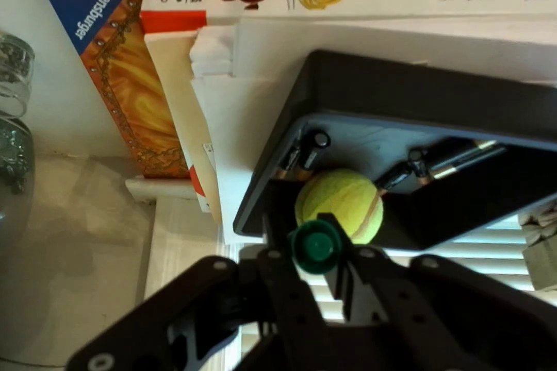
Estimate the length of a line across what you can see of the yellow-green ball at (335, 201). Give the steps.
Physical span ≈ 6.0 cm
Opposite edges: (300, 190), (383, 216)
Span in the image = √((383 − 300)² + (216 − 190)²) = 87 px
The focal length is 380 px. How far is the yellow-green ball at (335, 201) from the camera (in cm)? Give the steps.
Distance from the camera = focal length × physical span ÷ span in the image = 380 × 6.0 ÷ 87 = 26.2 cm
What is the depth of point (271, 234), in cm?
15.0
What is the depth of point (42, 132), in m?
0.472
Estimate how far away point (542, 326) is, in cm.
9.2
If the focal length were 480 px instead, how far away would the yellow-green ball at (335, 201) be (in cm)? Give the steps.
Distance from the camera = focal length × physical span ÷ span in the image = 480 × 6.0 ÷ 87 = 33.1 cm
